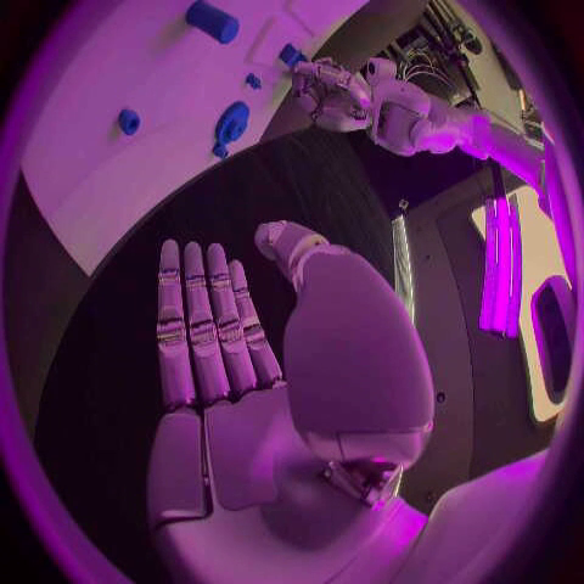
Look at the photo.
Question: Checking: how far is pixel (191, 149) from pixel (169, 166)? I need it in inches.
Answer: 1.4

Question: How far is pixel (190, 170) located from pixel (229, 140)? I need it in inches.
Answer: 2.7

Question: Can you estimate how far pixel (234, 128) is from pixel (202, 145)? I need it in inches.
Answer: 1.9

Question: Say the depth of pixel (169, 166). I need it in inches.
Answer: 5.8

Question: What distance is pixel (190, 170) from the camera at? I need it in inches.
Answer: 7.7

